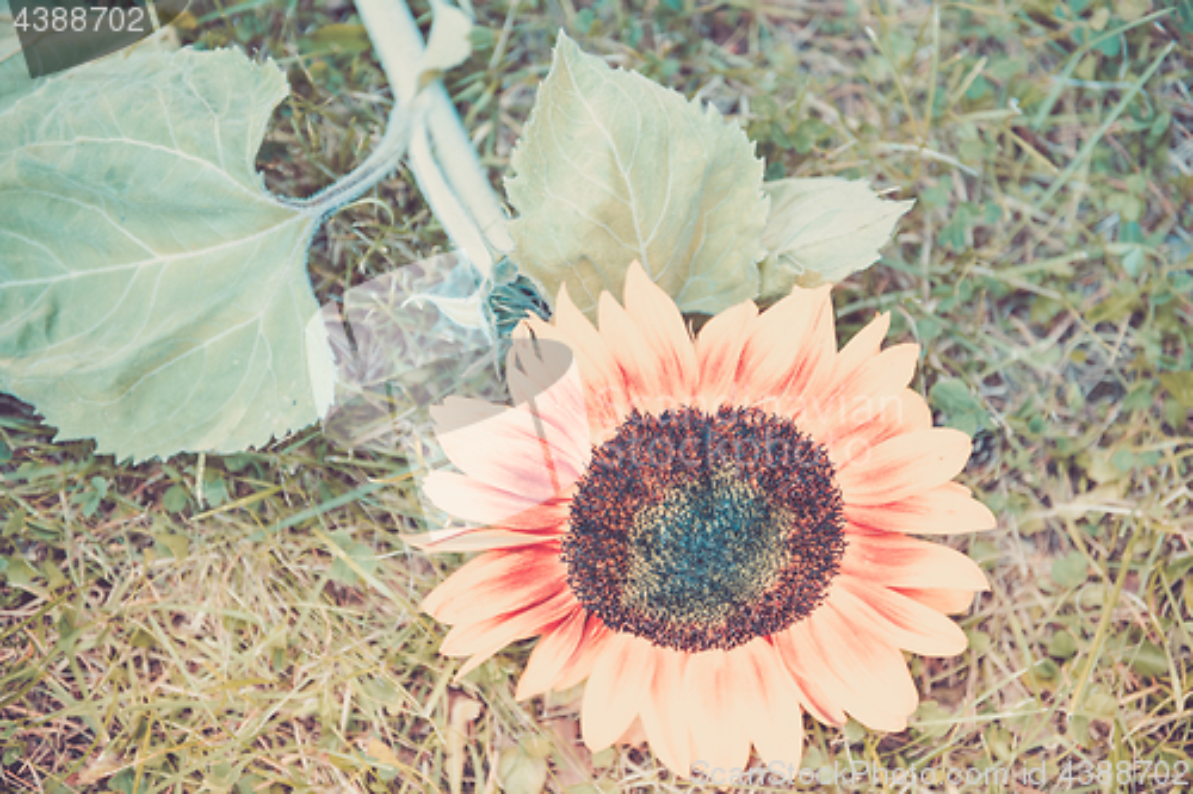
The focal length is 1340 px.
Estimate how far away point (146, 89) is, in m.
0.323
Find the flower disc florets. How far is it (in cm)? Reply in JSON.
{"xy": [705, 528], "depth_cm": 29.2}
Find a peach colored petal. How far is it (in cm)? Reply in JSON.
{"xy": [926, 513], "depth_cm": 30.5}
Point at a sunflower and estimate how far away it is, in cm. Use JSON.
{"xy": [707, 523], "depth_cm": 29.2}
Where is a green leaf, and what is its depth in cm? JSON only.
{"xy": [633, 189], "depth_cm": 30.7}
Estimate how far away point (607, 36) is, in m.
0.384
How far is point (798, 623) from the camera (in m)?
0.313
